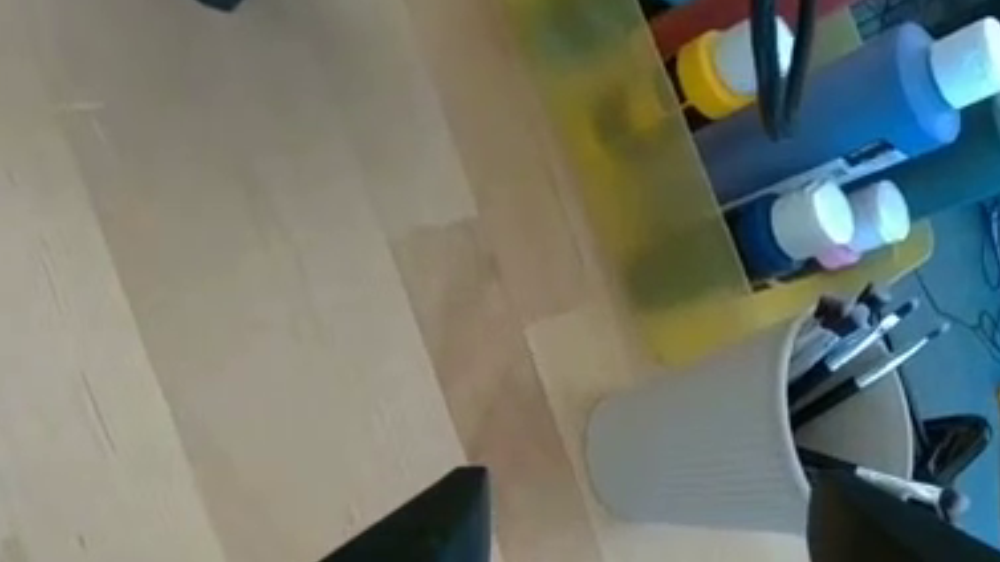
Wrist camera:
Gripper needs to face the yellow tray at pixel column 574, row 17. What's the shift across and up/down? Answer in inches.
0.5 inches to the left / 2.5 inches up.
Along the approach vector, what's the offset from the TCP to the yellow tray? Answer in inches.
About 11.4 inches.
